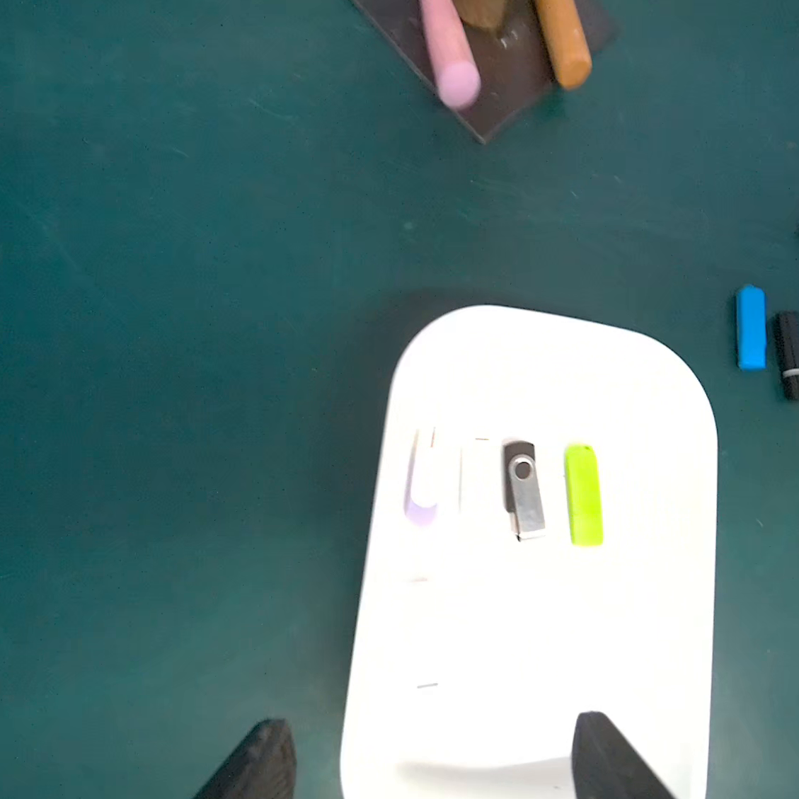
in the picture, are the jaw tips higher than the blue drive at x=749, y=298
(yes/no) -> No.
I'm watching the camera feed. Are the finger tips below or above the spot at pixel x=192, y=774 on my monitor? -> Above.
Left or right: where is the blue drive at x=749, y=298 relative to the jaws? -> right
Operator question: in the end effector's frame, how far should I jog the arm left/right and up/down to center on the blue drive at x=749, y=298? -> Right 20.7 centimetres, up 2.3 centimetres.
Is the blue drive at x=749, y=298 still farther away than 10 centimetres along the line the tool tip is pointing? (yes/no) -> Yes.
